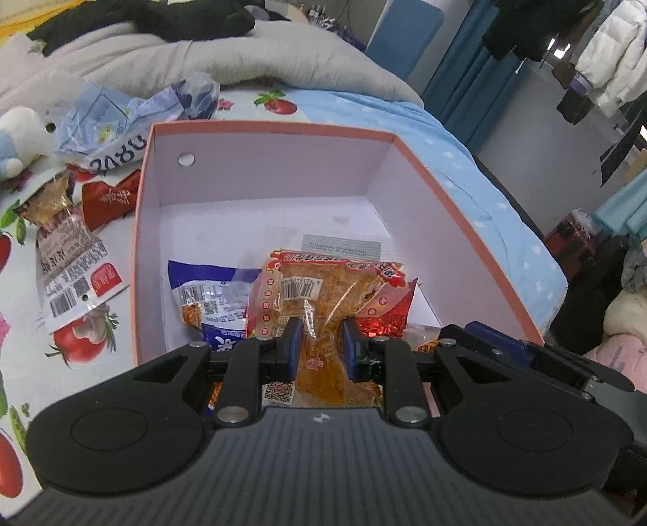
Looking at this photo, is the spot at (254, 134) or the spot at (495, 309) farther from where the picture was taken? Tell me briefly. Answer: It would be the spot at (254, 134).
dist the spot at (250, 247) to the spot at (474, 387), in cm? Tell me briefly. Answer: I get 31.1 cm.
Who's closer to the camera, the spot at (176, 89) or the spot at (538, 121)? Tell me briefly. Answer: Closer: the spot at (176, 89)
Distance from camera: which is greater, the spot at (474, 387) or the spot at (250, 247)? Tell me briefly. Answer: I think the spot at (250, 247).
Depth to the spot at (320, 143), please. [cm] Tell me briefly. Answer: 36.1 cm from the camera.
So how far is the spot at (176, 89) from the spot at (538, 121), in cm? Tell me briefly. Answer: About 219.3 cm.
